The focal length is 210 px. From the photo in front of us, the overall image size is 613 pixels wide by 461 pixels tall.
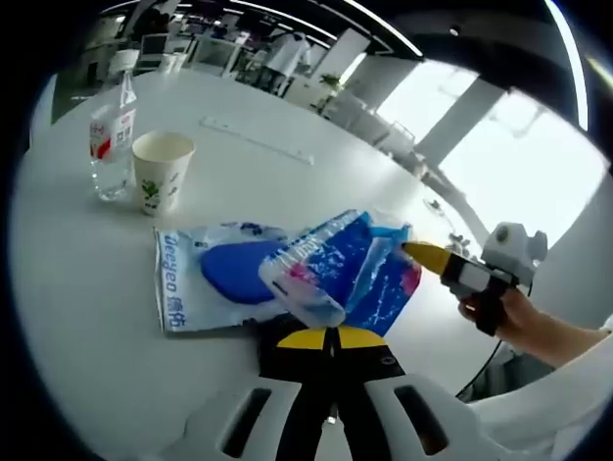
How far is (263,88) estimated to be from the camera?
2.236 meters

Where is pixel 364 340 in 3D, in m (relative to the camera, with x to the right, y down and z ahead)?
(0.026, 0.050, 0.082)

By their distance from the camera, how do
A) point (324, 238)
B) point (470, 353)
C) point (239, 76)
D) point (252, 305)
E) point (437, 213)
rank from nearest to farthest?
point (324, 238)
point (252, 305)
point (470, 353)
point (437, 213)
point (239, 76)

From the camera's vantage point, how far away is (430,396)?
0.039 meters

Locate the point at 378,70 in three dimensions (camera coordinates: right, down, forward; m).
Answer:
(1.669, -4.045, 3.823)

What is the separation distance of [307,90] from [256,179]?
9.718 feet

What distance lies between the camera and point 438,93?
2.377m

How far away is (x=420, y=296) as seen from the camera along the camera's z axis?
36.4 cm

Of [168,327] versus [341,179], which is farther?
[341,179]

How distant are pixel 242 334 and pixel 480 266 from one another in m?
0.255

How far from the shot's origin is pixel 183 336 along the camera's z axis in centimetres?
14.5

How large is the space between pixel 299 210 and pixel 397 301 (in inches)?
9.04

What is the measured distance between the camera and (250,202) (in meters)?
0.302

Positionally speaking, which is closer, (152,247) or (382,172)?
(152,247)

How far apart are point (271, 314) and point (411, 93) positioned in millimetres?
4267

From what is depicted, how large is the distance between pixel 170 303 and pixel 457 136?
3.117 meters

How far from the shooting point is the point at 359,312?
0.137m

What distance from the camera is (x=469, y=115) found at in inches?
72.50

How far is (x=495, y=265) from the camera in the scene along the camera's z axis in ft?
0.563

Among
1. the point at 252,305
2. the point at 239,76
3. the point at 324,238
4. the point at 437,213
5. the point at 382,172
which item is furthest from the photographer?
the point at 239,76

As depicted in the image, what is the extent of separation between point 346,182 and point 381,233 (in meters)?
0.368

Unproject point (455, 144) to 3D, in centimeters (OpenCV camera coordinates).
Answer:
(193.2, -116.8, 204.9)

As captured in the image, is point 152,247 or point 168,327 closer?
point 168,327
